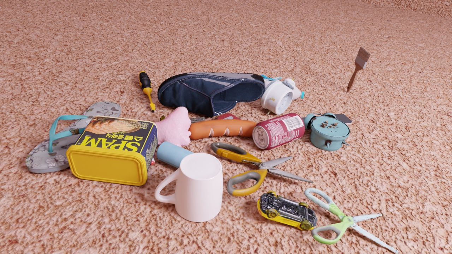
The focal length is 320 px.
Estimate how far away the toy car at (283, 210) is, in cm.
54.7
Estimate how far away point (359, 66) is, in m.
0.96
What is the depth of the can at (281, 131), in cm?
72.3
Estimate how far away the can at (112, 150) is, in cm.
60.1
